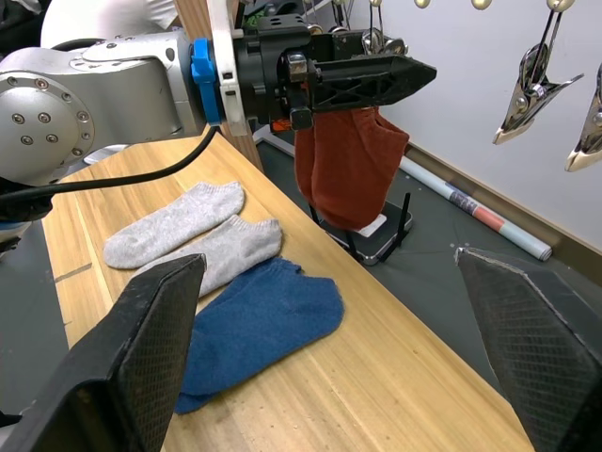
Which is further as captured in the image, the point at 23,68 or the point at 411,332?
the point at 411,332

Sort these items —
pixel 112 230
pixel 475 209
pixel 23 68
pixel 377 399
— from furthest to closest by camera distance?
1. pixel 475 209
2. pixel 112 230
3. pixel 377 399
4. pixel 23 68

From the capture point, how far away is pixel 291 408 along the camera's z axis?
1.029ft

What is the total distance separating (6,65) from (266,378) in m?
0.291

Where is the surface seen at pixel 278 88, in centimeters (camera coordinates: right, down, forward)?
(-1.3, -8.2, 21.9)

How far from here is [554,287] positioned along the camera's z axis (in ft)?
0.234

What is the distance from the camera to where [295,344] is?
344mm

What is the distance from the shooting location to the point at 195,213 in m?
0.480

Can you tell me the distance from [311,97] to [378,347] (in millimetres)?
231

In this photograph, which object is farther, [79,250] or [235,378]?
[79,250]

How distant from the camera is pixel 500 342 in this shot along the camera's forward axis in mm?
82

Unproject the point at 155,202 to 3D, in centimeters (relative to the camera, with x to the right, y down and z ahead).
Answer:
(-20.6, -3.1, 51.7)

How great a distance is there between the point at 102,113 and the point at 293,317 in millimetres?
247

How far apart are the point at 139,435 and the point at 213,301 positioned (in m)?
0.337

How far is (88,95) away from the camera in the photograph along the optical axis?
0.194m

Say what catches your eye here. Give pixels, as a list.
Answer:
- red sock (347, 165)

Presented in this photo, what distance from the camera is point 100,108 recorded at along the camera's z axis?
20.0 centimetres

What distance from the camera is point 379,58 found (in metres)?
0.212
